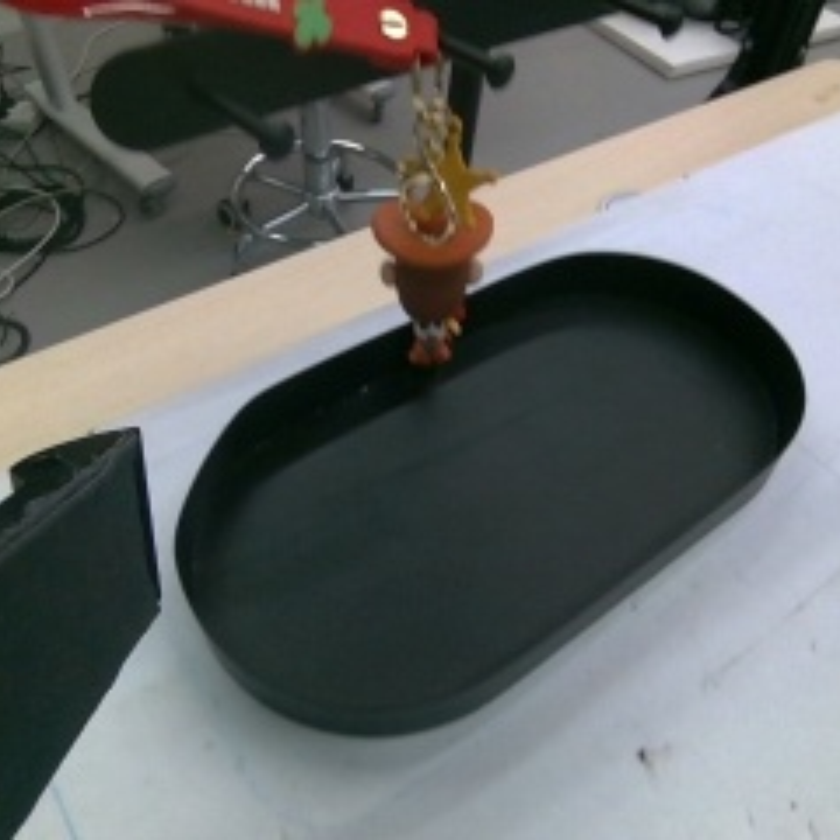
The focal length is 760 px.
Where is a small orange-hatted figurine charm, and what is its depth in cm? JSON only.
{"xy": [428, 225], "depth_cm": 25.0}
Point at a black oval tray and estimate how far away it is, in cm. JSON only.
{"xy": [428, 512], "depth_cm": 32.8}
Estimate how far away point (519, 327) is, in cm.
40.0
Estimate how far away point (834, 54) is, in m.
2.094
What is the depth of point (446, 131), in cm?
23.0
